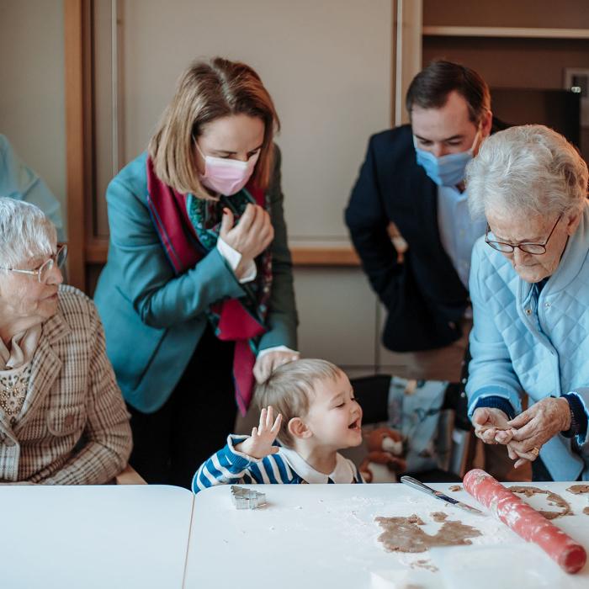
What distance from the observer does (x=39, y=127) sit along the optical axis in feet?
9.36

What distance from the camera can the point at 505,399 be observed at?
5.83ft

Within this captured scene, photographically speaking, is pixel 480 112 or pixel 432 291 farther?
pixel 432 291

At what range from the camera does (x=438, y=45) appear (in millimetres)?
3250

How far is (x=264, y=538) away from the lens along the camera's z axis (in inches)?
51.3

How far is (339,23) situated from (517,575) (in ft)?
7.25

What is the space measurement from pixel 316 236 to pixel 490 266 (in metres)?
1.28

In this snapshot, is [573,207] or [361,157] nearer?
[573,207]

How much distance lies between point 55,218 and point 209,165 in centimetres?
75

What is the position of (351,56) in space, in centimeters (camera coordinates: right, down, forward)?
(20, -85, 293)

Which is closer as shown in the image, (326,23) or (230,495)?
(230,495)

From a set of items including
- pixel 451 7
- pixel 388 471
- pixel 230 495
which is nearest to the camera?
pixel 230 495

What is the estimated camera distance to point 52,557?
4.08 feet

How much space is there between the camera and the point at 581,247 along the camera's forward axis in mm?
1684

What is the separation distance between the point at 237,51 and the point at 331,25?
0.34 m

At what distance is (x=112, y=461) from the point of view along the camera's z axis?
1927mm

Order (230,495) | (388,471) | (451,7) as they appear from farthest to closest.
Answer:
(451,7)
(388,471)
(230,495)

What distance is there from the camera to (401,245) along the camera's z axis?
300 centimetres

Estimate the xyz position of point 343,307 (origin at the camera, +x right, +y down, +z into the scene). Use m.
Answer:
(0.18, 0.05, 3.07)

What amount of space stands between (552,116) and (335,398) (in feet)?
5.83

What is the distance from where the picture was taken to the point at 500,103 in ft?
10.4

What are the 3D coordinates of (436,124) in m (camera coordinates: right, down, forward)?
(0.38, -0.46, 2.23)

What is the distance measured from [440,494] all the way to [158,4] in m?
2.06
